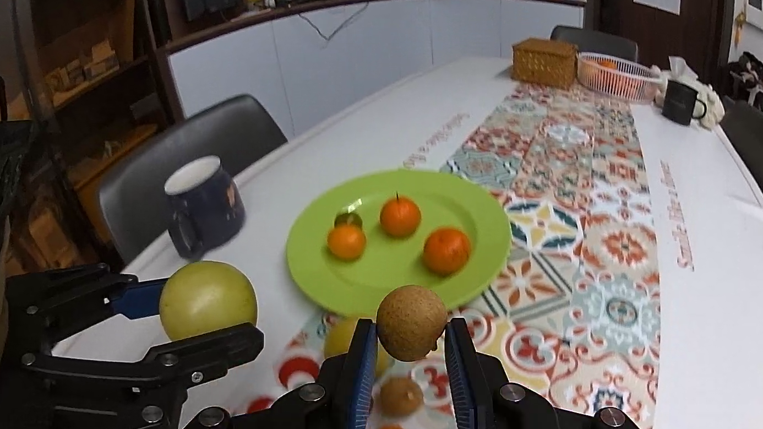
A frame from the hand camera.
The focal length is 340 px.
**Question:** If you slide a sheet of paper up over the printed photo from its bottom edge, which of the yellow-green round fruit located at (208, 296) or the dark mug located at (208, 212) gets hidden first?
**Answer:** The yellow-green round fruit

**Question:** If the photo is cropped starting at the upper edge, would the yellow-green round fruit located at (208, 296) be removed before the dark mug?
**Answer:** No

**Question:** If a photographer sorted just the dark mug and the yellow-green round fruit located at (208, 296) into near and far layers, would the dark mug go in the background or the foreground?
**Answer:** The background

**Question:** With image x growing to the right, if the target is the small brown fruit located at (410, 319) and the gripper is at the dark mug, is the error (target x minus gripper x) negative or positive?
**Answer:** Positive

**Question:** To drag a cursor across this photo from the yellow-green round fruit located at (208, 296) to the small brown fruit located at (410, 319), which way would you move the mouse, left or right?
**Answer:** Right

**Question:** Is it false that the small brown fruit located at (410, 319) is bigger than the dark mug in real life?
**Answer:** Yes

